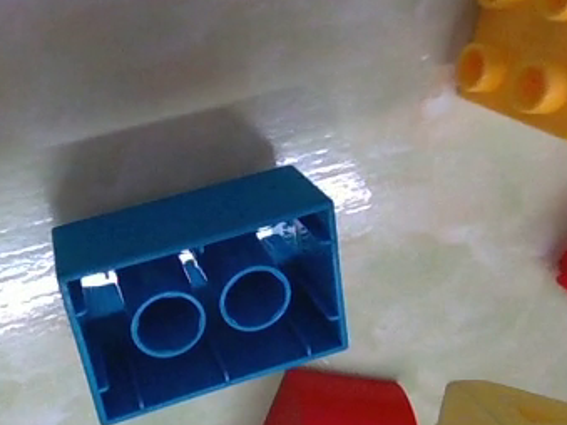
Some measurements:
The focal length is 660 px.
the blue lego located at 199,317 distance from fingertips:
2 centimeters
